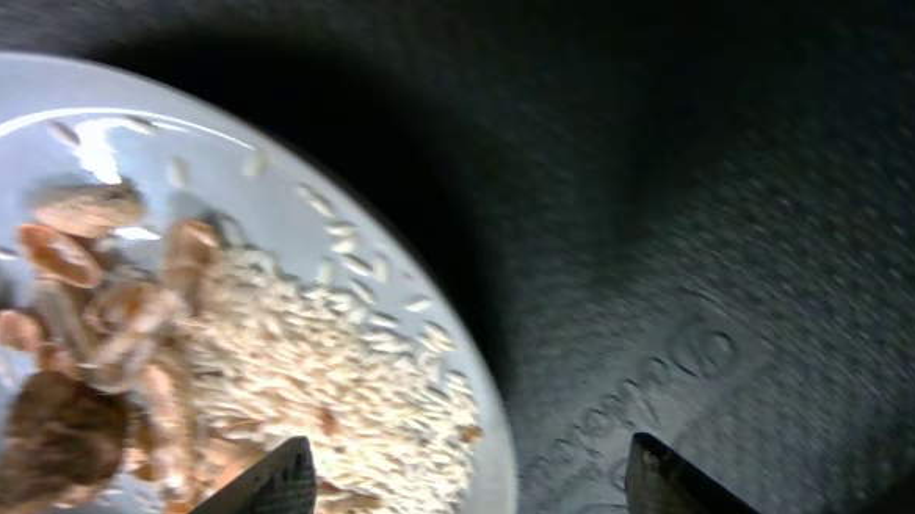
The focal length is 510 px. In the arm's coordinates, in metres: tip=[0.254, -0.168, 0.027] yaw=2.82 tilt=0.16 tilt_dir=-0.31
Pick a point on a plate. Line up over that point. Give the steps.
Plate: at (77, 124)
Going straight down, the gripper lands at: (483, 402)
Gap right in the image ≈ -0.090 m
Gap up in the image ≈ 0.054 m
Image right, in the arm's axes = (cos(yaw), sin(yaw)) = (cos(2.82), sin(2.82)) = (-0.949, 0.316)
Image up, in the arm's axes = (-sin(yaw), cos(yaw)) = (-0.316, -0.949)
Move = gap right × image right + gap up × image up = -0.090 × (-0.949, 0.316) + 0.054 × (-0.316, -0.949) = (0.068, -0.080) m
Goal = tip + move = (0.254, -0.168) + (0.068, -0.080) = (0.322, -0.248) m
Distance to move = √(0.068² + (-0.080)²) = 0.105 m
Lined up before the move (within 0.02 m)? 0.105 ≥ 0.02, so no
